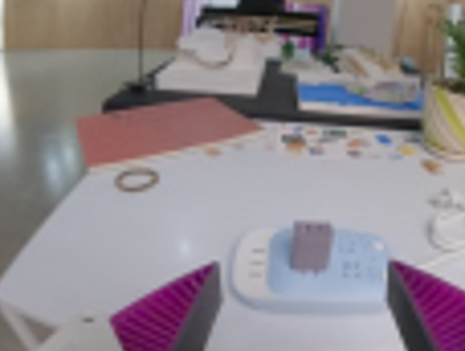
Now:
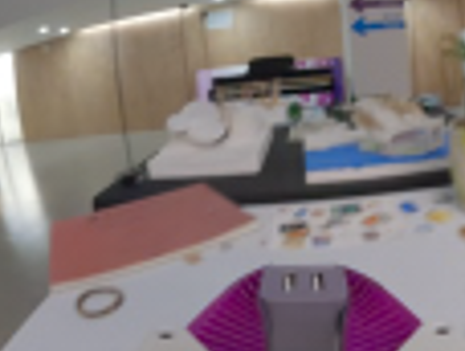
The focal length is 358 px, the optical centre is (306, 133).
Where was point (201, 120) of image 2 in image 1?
[209, 43]
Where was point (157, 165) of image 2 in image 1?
[164, 78]
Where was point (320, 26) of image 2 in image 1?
out of view
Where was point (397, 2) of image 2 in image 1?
out of view
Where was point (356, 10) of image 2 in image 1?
out of view
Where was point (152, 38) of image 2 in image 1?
out of view
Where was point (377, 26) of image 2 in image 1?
out of view
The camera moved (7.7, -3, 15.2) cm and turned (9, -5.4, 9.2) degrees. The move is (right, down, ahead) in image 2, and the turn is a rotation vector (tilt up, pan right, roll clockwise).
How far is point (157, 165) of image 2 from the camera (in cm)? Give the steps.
Same point in image 1: (164, 78)
Lens distortion: too large to triangulate
Depth by eye ~ 99.6 cm
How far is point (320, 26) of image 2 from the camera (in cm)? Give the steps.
Same point in image 1: out of view, so can't triangulate
Depth by eye ~ 568.3 cm
